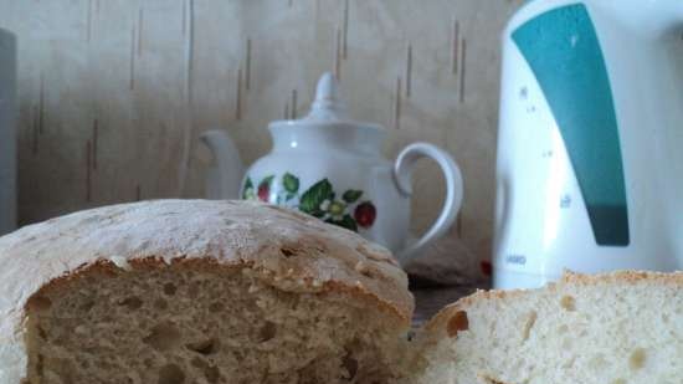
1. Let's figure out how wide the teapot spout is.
Approximately 3.0 cm.
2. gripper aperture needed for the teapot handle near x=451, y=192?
Approximately 5.2 cm.
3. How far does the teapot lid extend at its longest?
Approximately 9.2 cm.
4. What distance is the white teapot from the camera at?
Approximately 78.3 cm.
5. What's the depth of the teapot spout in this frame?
Approximately 85.3 cm.
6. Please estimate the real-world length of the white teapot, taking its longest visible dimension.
Approximately 22.1 cm.
